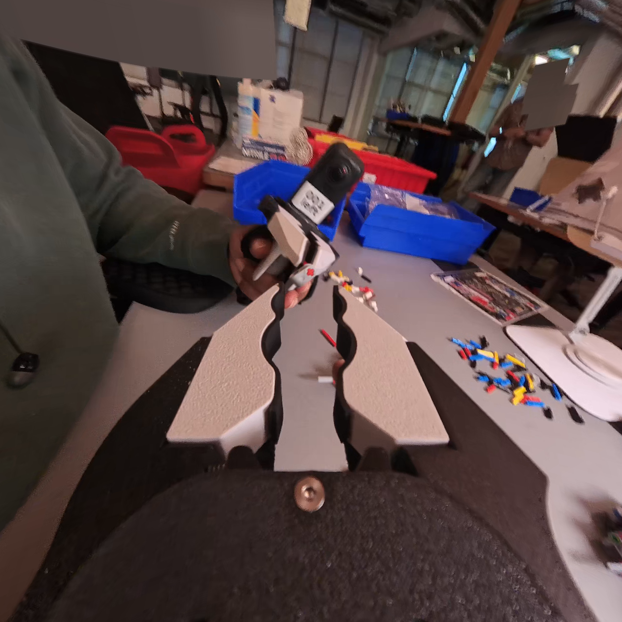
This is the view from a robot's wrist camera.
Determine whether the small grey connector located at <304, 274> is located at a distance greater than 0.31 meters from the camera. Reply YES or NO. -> NO
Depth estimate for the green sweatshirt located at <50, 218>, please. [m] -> ~0.206 meters
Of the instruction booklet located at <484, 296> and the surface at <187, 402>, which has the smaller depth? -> the surface at <187, 402>
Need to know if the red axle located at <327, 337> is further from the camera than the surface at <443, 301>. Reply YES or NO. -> NO
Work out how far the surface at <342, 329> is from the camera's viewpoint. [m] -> ~0.104 meters
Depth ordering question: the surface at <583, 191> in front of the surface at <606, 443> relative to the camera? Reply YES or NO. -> NO
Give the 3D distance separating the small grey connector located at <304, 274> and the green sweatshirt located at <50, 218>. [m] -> ~0.216 meters
